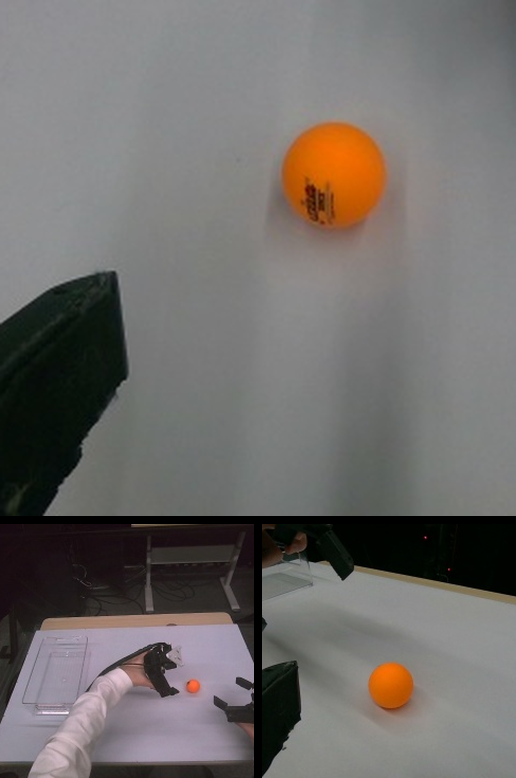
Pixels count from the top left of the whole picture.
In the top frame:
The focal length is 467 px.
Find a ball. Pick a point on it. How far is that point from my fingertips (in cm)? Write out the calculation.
Where the fingertips would meet: at (352, 285), depth ≈ 11.2 cm
Ball: at (334, 172), depth ≈ 16.5 cm
Ahead = object depth − fingertip depth = 16.5 − 11.2 = 5.3 cm
Right of the fingertips ≈ -0.1 cm
Down from the fingertips ≈ -3.6 cm
Distance = √(ahead² + right² + down²) = √(5.3² + (-0.1)² + (-3.6)²) = 6.4 cm
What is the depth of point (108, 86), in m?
0.245
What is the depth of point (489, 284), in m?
0.181
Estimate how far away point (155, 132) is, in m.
0.230
